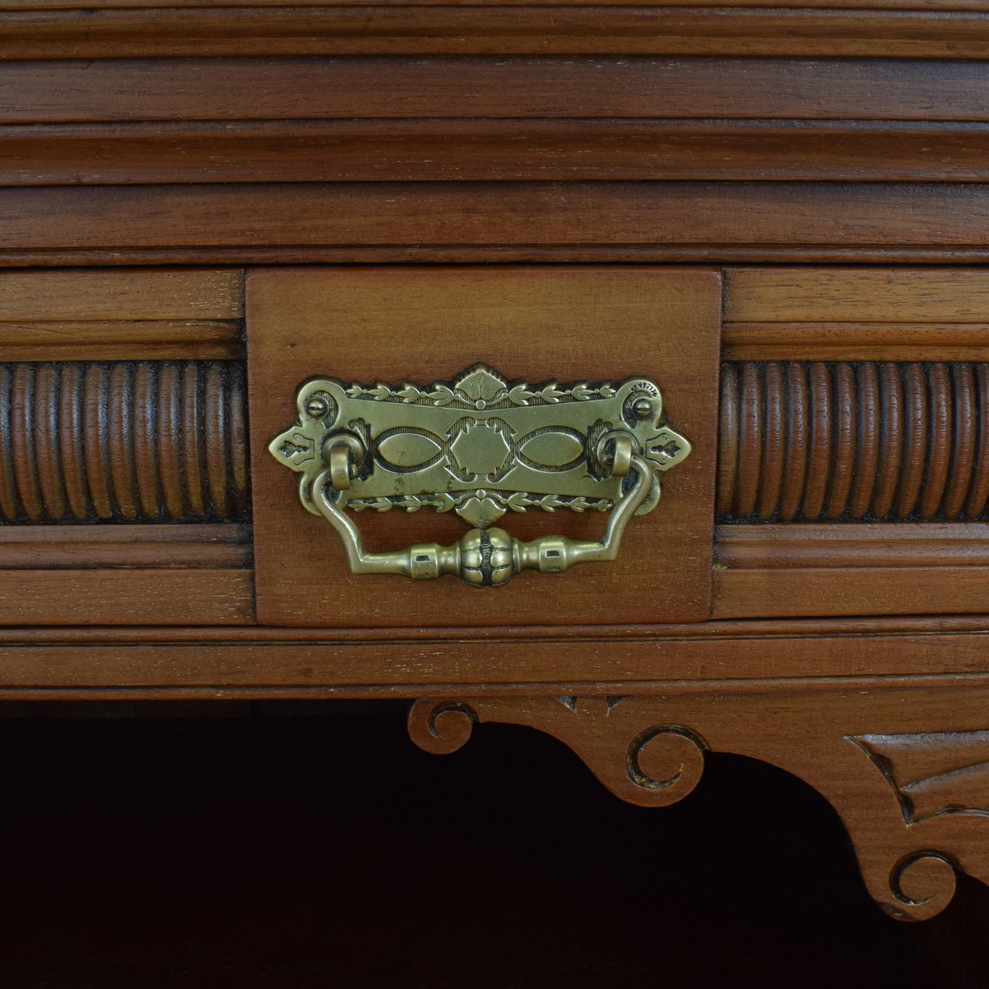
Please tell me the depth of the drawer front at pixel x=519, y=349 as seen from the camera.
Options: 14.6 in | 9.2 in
14.6 in

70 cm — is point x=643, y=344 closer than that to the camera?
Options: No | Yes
Yes

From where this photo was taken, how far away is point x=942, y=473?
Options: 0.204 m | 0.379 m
0.379 m

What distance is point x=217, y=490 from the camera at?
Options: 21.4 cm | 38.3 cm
38.3 cm

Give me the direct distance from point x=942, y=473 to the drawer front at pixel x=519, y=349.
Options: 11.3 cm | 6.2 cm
11.3 cm

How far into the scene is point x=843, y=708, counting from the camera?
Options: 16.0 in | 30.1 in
16.0 in

